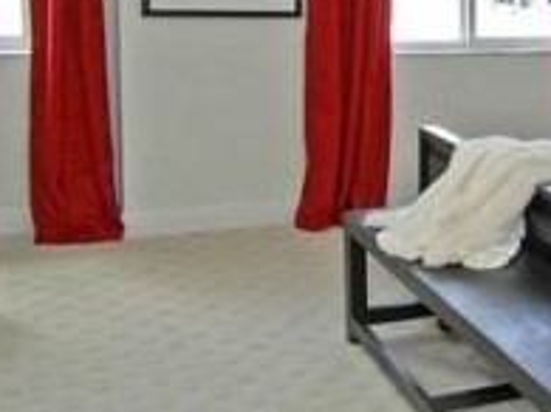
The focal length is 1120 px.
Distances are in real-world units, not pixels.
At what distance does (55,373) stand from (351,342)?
98cm

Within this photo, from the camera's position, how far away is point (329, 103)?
559 cm

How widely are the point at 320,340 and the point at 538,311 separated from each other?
1.27 metres

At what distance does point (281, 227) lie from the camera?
565cm

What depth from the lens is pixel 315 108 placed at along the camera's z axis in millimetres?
5597

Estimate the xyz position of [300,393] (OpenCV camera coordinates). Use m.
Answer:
(0.08, 0.58, 3.50)

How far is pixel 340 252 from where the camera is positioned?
515 centimetres

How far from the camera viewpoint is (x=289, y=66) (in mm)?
5626

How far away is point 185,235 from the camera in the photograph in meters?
5.52

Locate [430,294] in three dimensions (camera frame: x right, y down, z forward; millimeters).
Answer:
(435, 248, 3099)

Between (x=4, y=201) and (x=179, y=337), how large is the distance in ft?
6.00

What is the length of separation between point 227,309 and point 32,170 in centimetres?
149

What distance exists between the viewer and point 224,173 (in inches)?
222

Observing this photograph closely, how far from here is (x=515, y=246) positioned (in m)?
3.34

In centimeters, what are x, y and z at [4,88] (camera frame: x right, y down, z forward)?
(-125, -56, 542)

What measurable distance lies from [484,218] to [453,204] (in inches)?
4.5

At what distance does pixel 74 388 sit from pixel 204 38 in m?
2.34

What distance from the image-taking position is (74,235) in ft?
17.6
